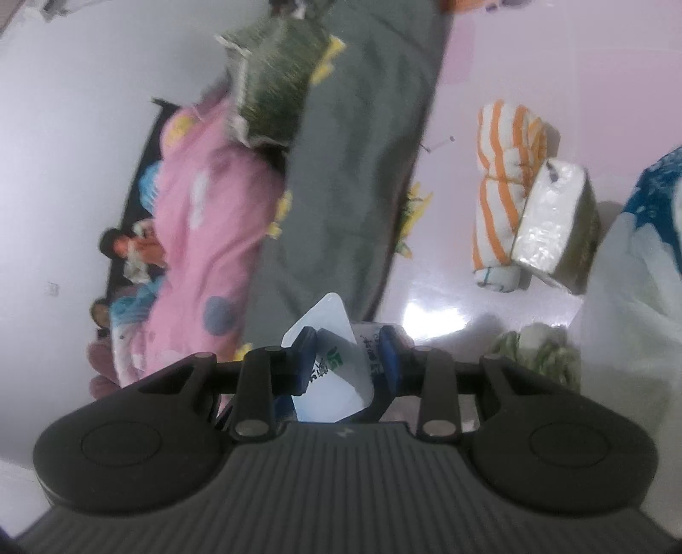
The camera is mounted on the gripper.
**Question:** I'd like the distance from the camera to pixel column 390, row 35.
**Answer:** 32.1 centimetres

**Question:** Compare the depth of pixel column 212, row 175 and the bed at pixel column 383, row 85; which is closer to the camera?
**Answer:** the bed at pixel column 383, row 85

**Question:** Which is the more distant of pixel column 206, row 171 and pixel column 185, row 98?
**Answer:** pixel column 185, row 98

**Question:** How long would a straight line from the bed at pixel column 383, row 85 to pixel column 390, row 35 be?
**Answer:** 8.2 centimetres

**Question:** If I drew a straight line from pixel column 287, row 201 to pixel column 414, row 162, how long would it be?
**Answer:** 17.2 centimetres

